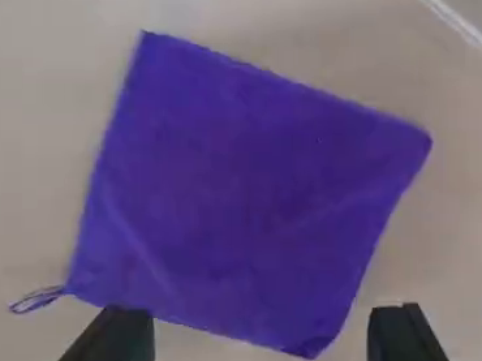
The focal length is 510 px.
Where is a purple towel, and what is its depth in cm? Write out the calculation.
Pixel: (248, 187)
Opposite edges: (98, 159), (370, 257)
Size in the image = √((370 − 98)² + (257 − 159)²) = 289 px
Real size ≈ 28.7 cm
Depth = focal length × real size / size in the image = 510 × 28.7 / 289 = 50.6 cm
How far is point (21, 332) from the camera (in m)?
0.52
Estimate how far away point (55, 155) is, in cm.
45.9
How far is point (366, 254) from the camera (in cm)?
52.9
